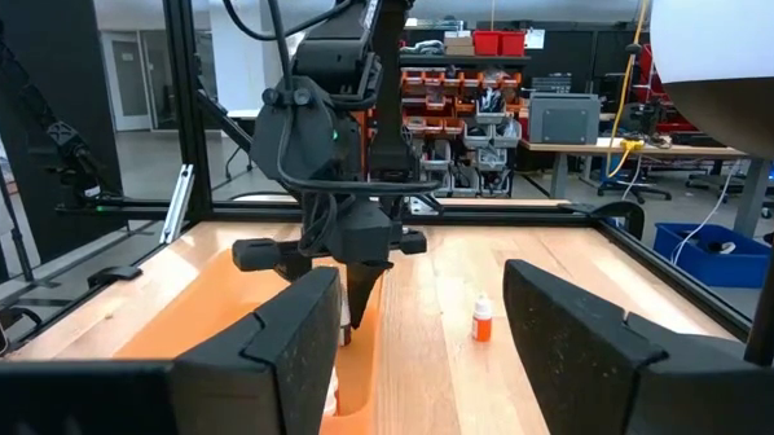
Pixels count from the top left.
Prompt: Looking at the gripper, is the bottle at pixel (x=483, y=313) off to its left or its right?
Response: Right.

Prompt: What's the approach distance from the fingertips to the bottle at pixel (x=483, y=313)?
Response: ~26.3 cm.

